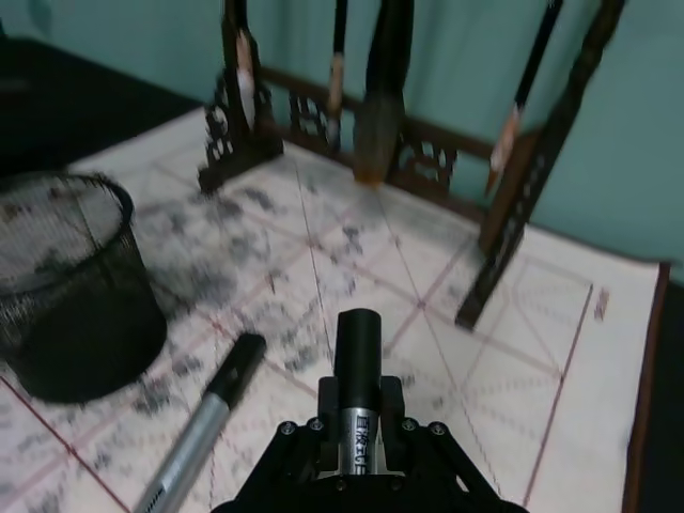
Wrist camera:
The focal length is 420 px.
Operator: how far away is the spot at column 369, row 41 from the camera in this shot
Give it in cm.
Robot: 36.3
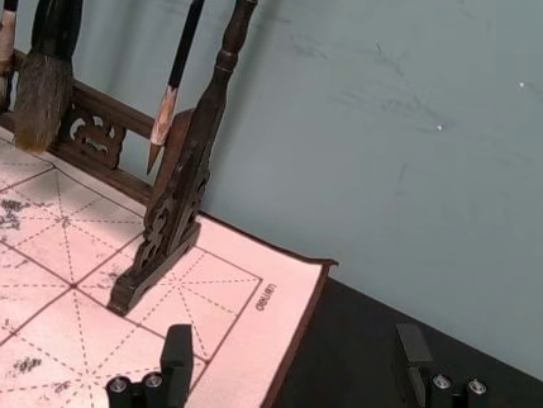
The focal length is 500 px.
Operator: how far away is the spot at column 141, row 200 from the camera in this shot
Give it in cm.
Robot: 32.4
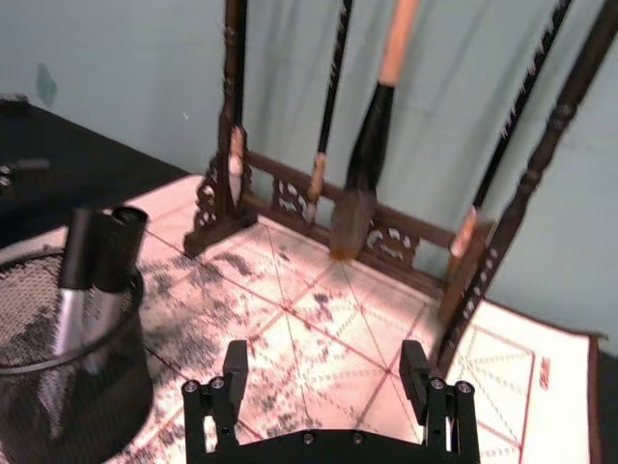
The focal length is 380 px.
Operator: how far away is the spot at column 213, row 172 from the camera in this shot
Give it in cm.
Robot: 35.7
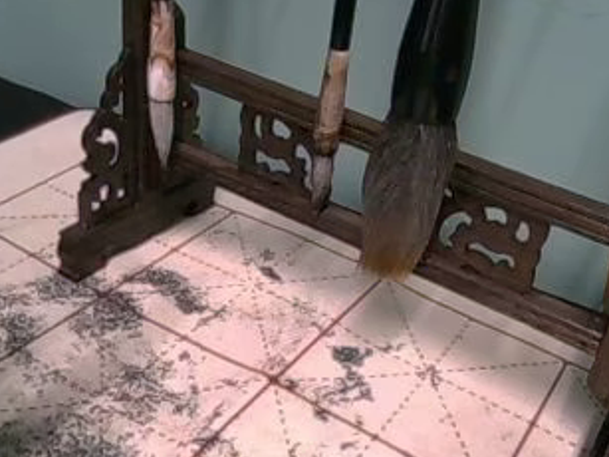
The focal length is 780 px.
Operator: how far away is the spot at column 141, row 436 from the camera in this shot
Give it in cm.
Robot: 29.3
